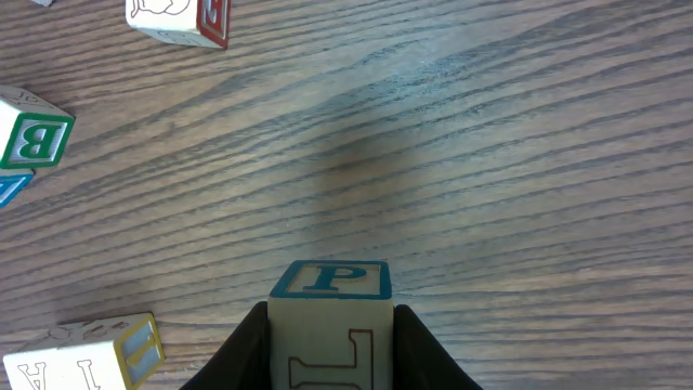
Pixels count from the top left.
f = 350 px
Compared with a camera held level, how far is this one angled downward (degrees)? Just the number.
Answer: 81
